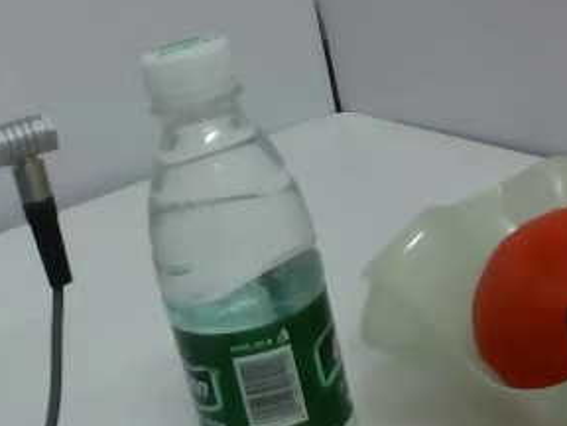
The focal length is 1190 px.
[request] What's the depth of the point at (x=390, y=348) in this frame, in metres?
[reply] 0.455 metres or so.
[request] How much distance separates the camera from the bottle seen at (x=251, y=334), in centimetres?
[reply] It's 41.3 centimetres away.
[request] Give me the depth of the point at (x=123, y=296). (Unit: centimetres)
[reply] Looks like 70.2 centimetres.
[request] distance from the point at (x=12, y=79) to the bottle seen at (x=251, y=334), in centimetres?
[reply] approx 51.4 centimetres
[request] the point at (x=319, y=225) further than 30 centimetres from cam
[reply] Yes.
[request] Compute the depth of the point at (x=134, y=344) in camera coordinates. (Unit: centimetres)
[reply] Its depth is about 63.3 centimetres.
